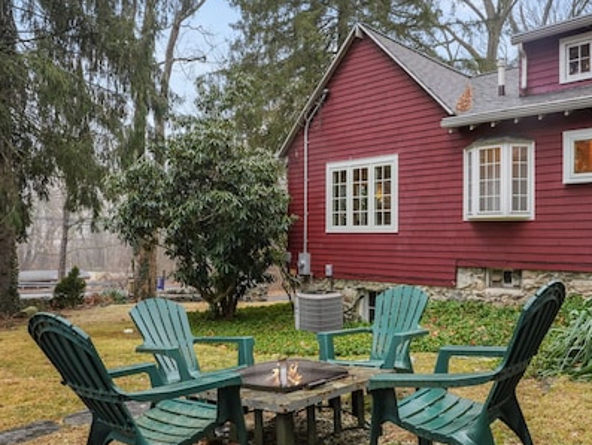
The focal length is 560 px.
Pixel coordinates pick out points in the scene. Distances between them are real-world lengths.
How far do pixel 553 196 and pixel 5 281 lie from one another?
10.3m

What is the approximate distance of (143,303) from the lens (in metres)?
3.55

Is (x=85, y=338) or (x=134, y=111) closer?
(x=85, y=338)

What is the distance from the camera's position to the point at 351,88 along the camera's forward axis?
36.2 feet

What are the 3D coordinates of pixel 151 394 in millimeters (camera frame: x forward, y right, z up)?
(2484, -629, -757)

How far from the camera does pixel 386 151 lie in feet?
34.0

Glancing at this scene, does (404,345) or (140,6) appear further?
(140,6)

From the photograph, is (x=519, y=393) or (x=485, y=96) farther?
(x=485, y=96)

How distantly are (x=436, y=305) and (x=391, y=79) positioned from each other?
165 inches

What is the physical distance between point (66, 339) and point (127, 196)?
7790 millimetres

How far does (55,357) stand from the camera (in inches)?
100

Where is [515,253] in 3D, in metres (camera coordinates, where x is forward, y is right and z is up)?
(8.54, 3.46, -0.48)

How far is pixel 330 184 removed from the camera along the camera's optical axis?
11243 mm

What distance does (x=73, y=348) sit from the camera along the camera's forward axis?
2.44m

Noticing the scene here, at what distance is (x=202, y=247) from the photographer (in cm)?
994

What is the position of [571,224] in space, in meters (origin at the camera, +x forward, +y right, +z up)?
(7.87, 4.04, -0.03)

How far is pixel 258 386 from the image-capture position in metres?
2.99

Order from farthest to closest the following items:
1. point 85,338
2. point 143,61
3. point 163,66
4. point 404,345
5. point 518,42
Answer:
point 163,66
point 143,61
point 518,42
point 404,345
point 85,338

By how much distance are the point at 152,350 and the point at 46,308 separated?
36.7ft

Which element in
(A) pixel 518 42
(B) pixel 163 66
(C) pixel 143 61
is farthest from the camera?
(B) pixel 163 66

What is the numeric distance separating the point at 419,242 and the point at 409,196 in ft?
2.82

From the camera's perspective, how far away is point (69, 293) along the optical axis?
43.9 feet

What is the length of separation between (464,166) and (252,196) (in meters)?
3.64
